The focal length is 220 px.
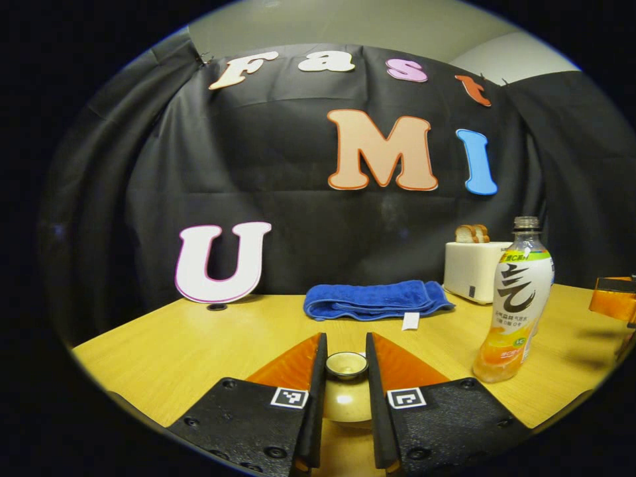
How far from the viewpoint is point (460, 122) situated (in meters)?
0.643

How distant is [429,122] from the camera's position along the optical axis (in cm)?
65.3

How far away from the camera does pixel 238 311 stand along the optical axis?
469 mm

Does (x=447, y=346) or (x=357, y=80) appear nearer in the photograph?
(x=447, y=346)

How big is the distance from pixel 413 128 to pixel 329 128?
1.049 feet

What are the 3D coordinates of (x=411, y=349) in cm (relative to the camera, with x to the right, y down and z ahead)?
(13.3, 18.9, 25.2)

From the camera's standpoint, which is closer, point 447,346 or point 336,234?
point 447,346

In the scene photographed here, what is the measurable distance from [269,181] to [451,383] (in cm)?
68.6

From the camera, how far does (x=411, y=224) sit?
0.653m

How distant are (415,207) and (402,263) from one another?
21.9 centimetres

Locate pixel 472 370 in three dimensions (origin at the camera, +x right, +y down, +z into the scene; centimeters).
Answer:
(17.3, 17.9, 15.3)

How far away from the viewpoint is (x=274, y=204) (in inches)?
25.63

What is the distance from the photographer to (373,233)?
64.9 centimetres

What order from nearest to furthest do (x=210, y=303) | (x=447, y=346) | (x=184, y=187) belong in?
(x=447, y=346) → (x=210, y=303) → (x=184, y=187)

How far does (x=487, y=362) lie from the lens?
12.4cm

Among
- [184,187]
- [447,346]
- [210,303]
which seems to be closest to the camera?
[447,346]

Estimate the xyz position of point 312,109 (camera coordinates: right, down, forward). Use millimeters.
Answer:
(-39, -517, 625)

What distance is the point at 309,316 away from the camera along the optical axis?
17.16 inches

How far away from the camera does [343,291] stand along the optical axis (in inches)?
19.48

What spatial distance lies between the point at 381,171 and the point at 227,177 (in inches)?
20.36

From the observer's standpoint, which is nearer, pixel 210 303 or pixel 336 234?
pixel 210 303

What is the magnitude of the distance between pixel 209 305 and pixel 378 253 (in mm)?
538

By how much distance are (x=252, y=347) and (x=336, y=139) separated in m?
0.688
